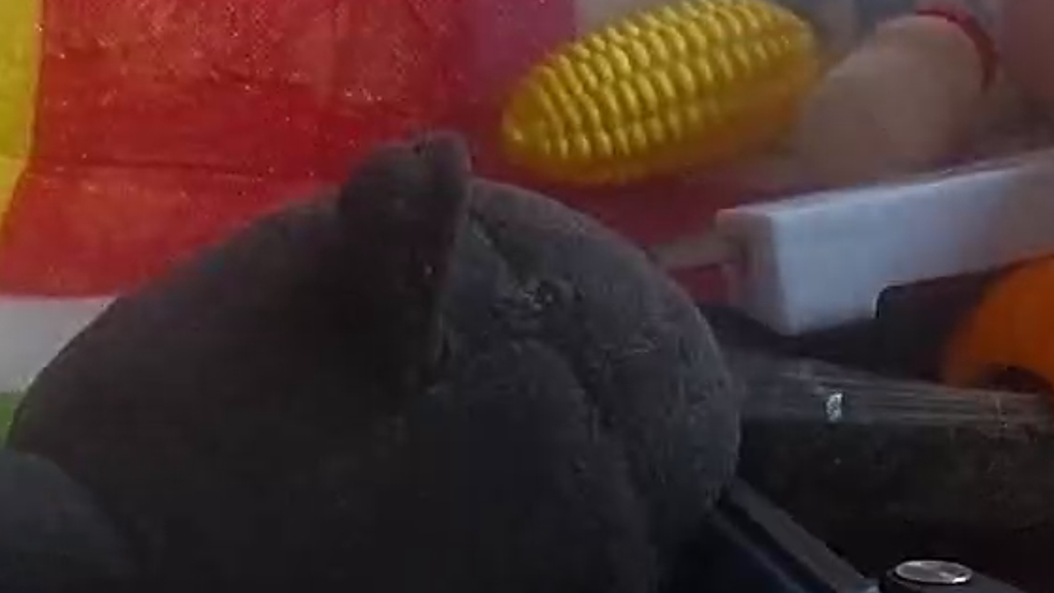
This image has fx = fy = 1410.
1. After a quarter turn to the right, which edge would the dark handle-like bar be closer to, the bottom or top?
bottom
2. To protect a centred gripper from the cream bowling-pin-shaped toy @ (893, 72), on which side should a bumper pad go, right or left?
right
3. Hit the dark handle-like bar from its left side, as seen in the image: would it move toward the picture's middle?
no
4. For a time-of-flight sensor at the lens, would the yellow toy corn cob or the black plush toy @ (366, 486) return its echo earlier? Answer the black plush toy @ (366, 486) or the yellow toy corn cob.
the black plush toy
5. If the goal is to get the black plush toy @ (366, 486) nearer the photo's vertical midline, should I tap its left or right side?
left
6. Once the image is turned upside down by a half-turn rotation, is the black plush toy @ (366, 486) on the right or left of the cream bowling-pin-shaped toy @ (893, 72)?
right
